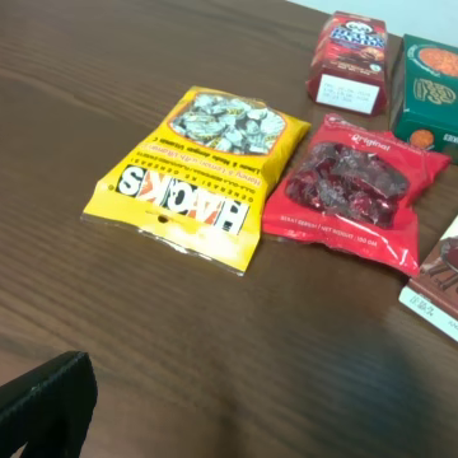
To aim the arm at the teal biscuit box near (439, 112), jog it 135 mm to the right and 7 mm up.
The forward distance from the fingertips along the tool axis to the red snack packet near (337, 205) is 183 mm.
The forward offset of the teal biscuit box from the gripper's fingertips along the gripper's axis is 287 mm.
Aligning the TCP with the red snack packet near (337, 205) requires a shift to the right.
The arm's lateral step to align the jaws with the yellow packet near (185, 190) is 62 mm to the left.
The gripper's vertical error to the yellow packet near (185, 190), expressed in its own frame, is 24 mm down.
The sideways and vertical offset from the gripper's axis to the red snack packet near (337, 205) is 38 mm to the right and 35 mm down.
